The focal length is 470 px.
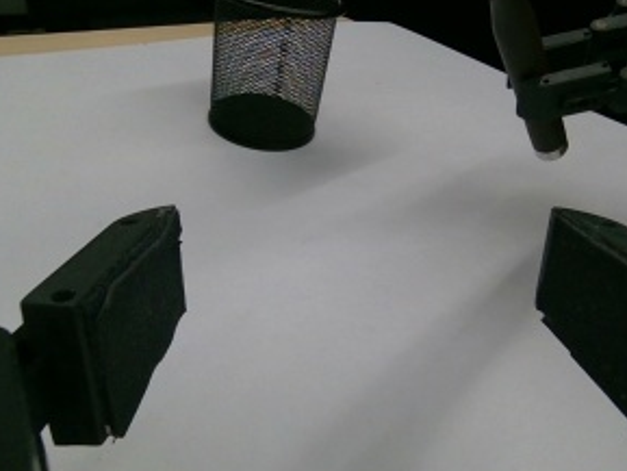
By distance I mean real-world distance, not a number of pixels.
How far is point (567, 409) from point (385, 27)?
60.0 centimetres

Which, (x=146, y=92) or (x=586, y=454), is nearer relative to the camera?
(x=586, y=454)

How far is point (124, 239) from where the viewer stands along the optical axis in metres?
0.086

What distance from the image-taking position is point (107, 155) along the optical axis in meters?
0.304

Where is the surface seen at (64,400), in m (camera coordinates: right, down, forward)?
(-0.038, 0.025, 0.072)

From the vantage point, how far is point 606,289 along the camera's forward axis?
7.8cm

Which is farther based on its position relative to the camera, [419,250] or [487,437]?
[419,250]

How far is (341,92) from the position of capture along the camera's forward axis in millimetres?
456

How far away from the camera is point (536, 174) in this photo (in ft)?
1.299

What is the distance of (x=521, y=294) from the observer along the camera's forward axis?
0.893 ft

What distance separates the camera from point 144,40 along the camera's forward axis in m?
0.514

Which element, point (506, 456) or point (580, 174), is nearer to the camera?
point (506, 456)

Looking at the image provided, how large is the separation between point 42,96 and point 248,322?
0.250 m

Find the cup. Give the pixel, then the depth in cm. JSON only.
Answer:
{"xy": [270, 61], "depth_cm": 30.3}

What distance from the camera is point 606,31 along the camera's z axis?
22.8cm

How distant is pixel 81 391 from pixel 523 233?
1.016 feet

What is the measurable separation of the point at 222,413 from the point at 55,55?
359 millimetres

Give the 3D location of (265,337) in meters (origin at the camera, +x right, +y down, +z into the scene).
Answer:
(-0.022, 0.047, 0.217)
